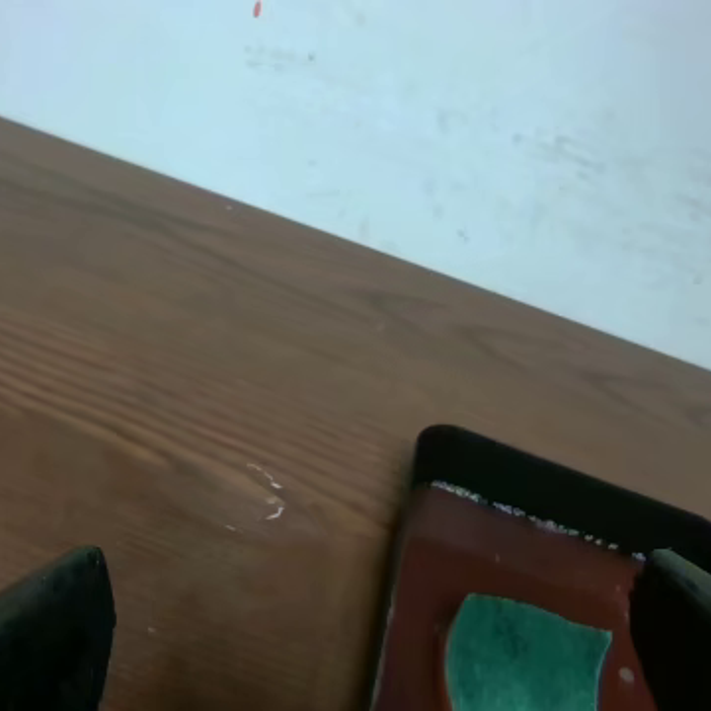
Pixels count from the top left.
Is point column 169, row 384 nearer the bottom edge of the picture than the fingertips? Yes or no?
No.
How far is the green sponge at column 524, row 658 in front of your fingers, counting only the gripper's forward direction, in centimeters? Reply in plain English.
The approach depth from the fingertips to the green sponge at column 524, row 658 is about 10.4 cm.
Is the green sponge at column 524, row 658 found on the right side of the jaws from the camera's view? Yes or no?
Yes
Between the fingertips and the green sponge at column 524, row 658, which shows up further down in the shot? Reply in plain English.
In the shot, the green sponge at column 524, row 658 appears further down.
